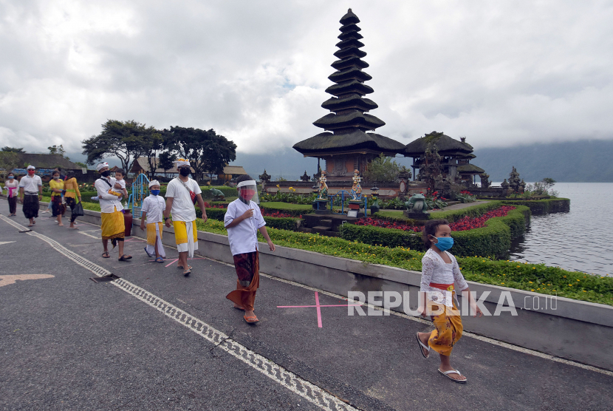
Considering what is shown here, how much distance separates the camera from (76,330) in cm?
396

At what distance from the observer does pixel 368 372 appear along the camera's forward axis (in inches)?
129

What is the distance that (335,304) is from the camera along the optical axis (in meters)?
5.05

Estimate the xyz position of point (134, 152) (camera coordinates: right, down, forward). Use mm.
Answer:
(-26910, -8240, 49688)

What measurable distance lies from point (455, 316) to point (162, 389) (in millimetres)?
2924

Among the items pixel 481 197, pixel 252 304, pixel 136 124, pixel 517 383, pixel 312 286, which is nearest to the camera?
pixel 517 383

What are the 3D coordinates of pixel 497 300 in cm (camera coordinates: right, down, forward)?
(241, 120, 402)

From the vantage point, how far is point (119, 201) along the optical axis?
764 cm

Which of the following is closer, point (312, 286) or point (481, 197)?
point (312, 286)

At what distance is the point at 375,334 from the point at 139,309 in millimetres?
3411

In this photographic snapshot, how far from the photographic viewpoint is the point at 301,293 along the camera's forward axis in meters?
5.54

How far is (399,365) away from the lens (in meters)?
3.42

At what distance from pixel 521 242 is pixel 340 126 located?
21514 millimetres

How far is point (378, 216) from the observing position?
11.1 meters

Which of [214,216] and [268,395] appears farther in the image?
[214,216]

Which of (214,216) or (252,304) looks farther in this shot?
(214,216)

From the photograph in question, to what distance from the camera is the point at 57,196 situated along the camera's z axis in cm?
1327

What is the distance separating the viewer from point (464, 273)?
4.79 metres

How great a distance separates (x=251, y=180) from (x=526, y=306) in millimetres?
3808

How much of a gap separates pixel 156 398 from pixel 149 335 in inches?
50.2

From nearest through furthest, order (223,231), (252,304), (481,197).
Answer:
(252,304)
(223,231)
(481,197)

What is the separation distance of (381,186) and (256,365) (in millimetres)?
20113

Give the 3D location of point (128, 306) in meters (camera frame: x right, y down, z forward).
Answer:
(-2.70, 1.52, 4.81)
